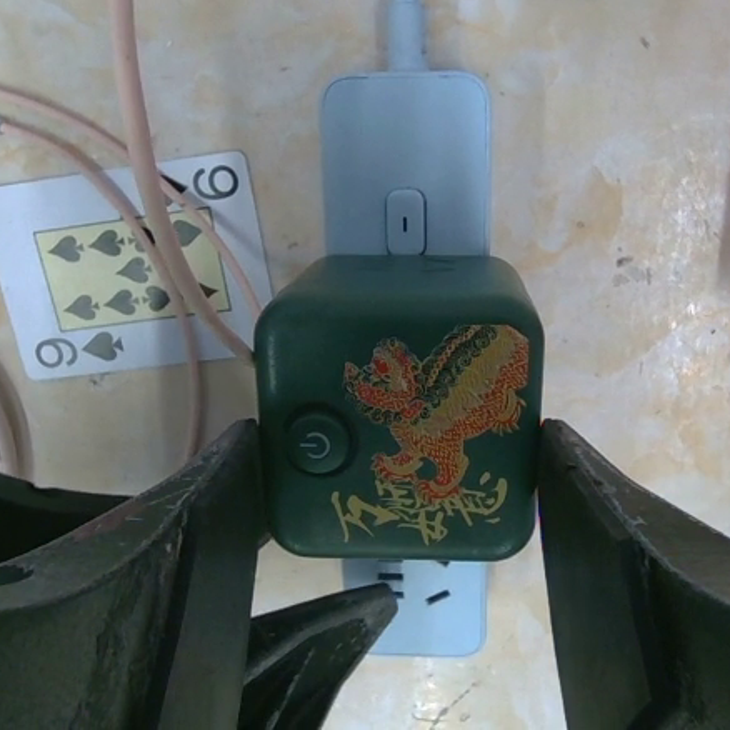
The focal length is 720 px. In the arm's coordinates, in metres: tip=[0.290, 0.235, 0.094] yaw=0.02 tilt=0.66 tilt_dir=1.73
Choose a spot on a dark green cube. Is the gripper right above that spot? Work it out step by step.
Dark green cube: at (397, 339)
Where the gripper would land: (406, 434)
Gap right in the picture ≈ -0.001 m
Gap up in the picture ≈ 0.023 m
Picture right, in the arm's axes = (cos(yaw), sin(yaw)) = (cos(0.02), sin(0.02)) = (1.000, 0.020)
Picture up, in the arm's axes = (-sin(yaw), cos(yaw)) = (-0.020, 1.000)
Move = gap right * picture right + gap up * picture up = -0.001 * (1.000, 0.020) + 0.023 * (-0.020, 1.000) = (-0.001, 0.023) m
New position = tip + move = (0.290, 0.235) + (-0.001, 0.023) = (0.289, 0.258) m
Distance to move = sqrt((-0.001)^2 + 0.023^2) = 0.023 m
Lined up (within 0.02 m)? 0.023 >= 0.02, so no
